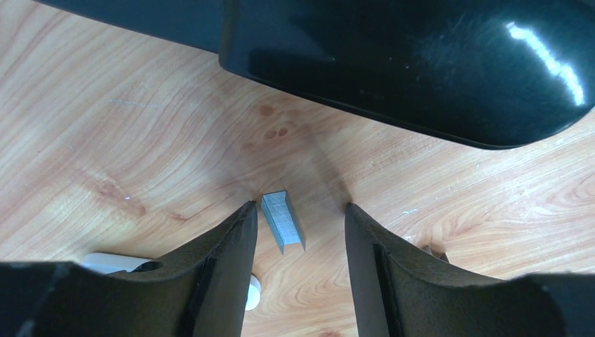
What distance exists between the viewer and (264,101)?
0.121 meters

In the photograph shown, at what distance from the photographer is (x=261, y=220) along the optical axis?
0.158 m

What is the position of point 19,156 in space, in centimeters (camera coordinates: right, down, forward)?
(-13.2, -0.7, 14.0)

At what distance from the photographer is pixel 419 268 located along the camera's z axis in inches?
2.84

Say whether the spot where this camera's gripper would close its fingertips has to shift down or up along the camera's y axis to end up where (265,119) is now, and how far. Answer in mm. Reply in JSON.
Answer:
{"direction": "up", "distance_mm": 39}

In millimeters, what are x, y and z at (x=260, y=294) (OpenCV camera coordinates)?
(-27, 79, 194)

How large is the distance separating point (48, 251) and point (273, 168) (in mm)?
152

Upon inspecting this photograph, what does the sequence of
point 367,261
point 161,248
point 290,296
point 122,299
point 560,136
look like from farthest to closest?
point 290,296
point 161,248
point 560,136
point 367,261
point 122,299

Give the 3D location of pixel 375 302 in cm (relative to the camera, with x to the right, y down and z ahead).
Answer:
(2.1, 3.8, 8.7)

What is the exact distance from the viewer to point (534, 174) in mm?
135

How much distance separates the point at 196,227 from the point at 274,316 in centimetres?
9.3

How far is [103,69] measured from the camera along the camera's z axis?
115 mm

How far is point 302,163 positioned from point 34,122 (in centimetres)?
11.7

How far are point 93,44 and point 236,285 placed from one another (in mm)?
101

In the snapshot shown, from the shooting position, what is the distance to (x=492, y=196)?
0.470 ft

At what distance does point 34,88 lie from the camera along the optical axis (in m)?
0.121

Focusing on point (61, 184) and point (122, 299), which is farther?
point (61, 184)

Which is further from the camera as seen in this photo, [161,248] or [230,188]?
[161,248]

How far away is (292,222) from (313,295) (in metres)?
0.067

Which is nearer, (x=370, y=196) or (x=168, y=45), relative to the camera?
(x=168, y=45)

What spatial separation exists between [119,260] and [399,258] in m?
0.161

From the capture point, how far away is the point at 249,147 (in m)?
0.133

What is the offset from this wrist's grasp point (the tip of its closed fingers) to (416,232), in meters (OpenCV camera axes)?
(0.061, 0.015, 0.009)

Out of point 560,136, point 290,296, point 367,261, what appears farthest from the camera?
point 290,296

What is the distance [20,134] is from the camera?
5.24 inches

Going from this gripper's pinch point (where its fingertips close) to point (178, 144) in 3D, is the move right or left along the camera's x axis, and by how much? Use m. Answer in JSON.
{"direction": "left", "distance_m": 0.053}

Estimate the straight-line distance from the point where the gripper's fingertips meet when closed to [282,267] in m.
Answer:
0.050
